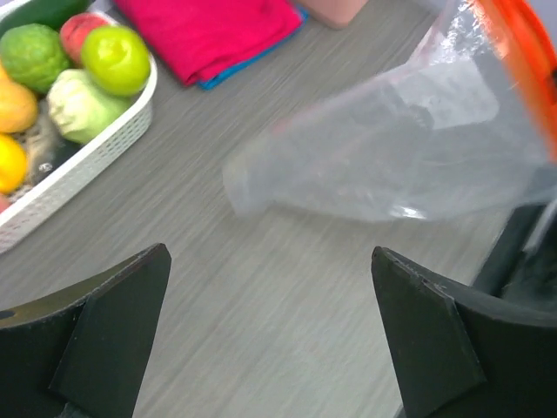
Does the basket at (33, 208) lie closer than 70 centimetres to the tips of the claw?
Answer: Yes.
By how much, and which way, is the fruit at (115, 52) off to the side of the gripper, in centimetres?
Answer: 17 to the left
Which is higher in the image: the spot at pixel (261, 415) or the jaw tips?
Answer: The jaw tips.
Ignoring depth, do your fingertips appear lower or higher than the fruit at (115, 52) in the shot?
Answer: Lower.
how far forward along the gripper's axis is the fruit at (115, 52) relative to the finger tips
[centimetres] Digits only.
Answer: 29
